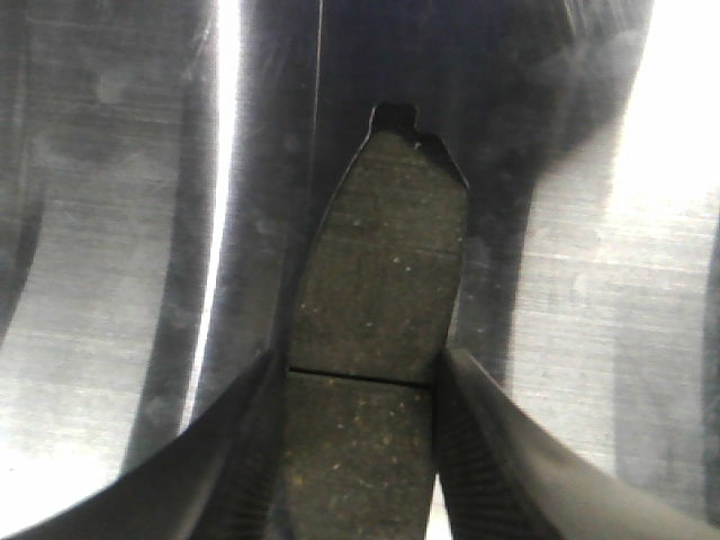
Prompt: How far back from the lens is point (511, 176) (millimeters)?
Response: Looks like 132mm.

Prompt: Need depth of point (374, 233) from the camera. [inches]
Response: Around 4.8in.

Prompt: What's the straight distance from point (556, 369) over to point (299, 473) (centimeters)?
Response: They're about 6.4cm apart.

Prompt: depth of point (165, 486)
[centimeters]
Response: About 6.9cm.

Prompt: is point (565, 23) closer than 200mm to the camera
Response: yes

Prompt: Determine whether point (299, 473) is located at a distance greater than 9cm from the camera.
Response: yes

